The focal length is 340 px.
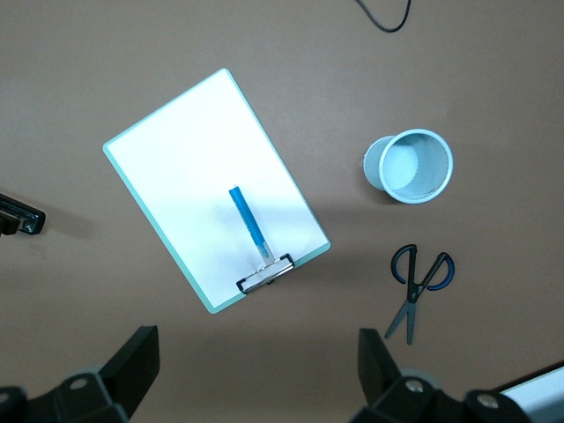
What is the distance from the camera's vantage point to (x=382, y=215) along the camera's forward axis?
1.705 feet

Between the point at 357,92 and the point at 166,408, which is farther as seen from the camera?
the point at 166,408

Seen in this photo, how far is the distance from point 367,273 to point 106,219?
415 millimetres

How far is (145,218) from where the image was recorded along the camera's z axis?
52.6 cm

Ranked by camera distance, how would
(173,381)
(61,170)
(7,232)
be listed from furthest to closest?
1. (173,381)
2. (61,170)
3. (7,232)

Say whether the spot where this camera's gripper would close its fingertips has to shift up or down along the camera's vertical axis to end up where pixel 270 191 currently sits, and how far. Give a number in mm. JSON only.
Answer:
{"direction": "up", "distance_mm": 92}

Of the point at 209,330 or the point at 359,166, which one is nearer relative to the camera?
the point at 359,166

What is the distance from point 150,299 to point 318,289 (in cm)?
27.0

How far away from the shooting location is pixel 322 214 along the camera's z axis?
521 mm

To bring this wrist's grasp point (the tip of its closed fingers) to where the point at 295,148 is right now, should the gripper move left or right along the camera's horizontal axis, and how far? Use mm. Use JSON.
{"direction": "right", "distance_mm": 28}

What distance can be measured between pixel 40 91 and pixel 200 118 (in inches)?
9.48

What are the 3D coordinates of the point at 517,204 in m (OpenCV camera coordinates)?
(0.355, -0.012, 0.514)

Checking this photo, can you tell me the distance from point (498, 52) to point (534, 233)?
0.907 feet

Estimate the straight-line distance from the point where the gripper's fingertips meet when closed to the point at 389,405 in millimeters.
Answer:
80

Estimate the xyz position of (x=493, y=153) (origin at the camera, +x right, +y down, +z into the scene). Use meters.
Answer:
(0.313, -0.088, 0.504)

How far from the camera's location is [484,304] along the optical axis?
21.14 inches

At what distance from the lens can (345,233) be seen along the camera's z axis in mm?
525

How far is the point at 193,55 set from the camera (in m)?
0.49

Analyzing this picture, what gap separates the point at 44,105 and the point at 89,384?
1.772 ft

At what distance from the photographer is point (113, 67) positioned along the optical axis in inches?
19.49

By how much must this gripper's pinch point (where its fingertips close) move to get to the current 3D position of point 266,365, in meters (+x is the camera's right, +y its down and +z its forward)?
(-0.018, 0.190, 0.394)

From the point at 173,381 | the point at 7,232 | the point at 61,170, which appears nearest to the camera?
the point at 7,232

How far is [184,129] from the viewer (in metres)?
0.51

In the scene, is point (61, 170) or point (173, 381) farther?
point (173, 381)

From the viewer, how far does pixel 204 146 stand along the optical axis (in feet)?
1.67

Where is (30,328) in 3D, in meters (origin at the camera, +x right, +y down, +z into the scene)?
(-0.417, 0.189, 0.554)

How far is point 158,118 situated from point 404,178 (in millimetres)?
375
